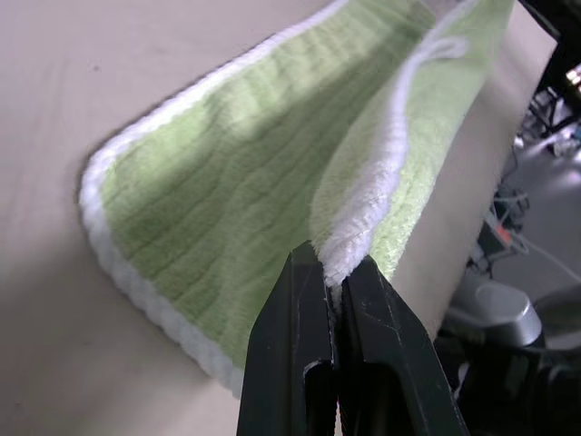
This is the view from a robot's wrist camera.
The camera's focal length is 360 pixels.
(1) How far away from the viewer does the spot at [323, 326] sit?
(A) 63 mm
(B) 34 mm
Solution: A
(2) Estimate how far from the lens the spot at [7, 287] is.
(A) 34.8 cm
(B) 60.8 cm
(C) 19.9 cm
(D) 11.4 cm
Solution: D
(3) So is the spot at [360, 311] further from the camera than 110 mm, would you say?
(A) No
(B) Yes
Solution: A
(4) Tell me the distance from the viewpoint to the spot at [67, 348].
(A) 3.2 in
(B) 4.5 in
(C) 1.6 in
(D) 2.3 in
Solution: B
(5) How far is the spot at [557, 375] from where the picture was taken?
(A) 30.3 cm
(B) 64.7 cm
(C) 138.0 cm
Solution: A
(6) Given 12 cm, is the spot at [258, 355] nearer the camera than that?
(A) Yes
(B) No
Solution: A
